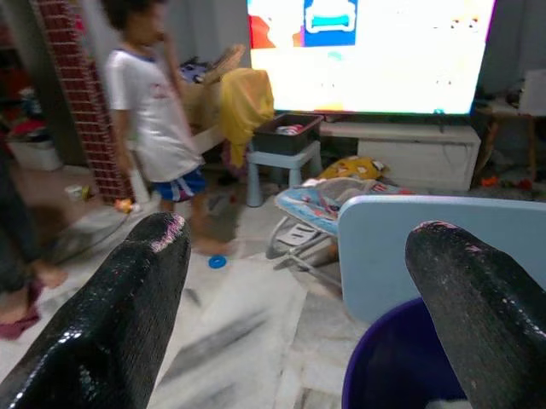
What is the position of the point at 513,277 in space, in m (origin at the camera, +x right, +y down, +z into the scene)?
(0.045, 0.014, 0.065)

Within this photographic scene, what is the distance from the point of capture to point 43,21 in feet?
4.228

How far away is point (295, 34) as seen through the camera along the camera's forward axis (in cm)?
161.3

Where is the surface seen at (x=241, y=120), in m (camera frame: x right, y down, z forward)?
(-0.140, -0.334, 1.385)

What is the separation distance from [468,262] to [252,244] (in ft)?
4.038

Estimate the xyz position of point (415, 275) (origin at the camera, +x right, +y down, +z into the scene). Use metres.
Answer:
(0.040, 0.020, 0.098)

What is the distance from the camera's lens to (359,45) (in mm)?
1563

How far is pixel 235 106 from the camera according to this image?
4.457 ft

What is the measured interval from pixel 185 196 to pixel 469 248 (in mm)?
1146

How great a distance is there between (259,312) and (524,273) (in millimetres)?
1002

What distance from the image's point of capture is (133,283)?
65 millimetres

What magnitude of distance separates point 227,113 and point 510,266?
136.9 centimetres

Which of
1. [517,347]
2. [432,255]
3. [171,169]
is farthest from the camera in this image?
[171,169]

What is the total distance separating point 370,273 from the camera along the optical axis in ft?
1.453

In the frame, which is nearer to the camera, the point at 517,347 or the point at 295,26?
the point at 517,347

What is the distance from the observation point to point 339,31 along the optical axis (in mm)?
1559

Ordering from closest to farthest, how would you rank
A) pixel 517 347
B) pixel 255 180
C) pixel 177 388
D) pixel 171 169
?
pixel 517 347 < pixel 177 388 < pixel 171 169 < pixel 255 180

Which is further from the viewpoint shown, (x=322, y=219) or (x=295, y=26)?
(x=295, y=26)

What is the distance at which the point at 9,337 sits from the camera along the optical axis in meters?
0.974

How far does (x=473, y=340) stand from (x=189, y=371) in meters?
0.941

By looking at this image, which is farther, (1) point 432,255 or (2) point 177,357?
(2) point 177,357

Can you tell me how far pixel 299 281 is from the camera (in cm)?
110.8

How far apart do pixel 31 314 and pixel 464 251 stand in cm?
127.1
